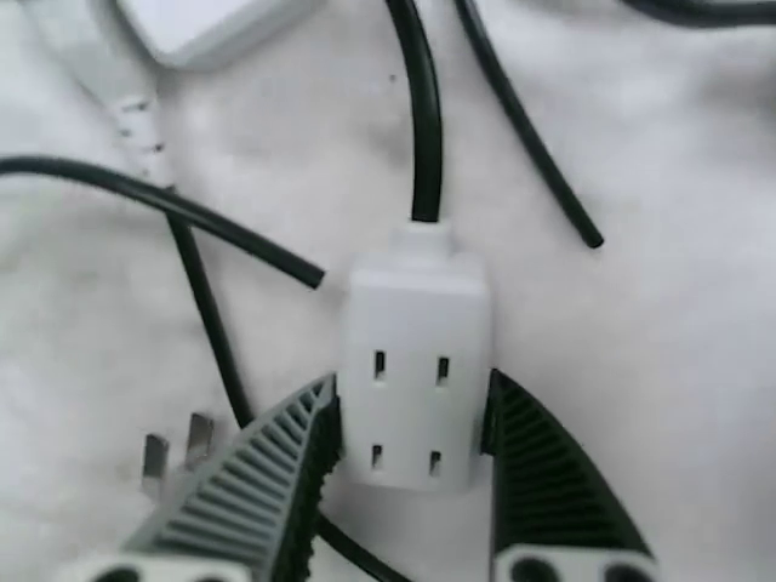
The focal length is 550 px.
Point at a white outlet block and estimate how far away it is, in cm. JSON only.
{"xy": [418, 315], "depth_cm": 10.2}
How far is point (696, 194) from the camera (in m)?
0.100
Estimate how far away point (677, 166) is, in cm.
9.7
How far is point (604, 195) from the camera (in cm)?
10.0
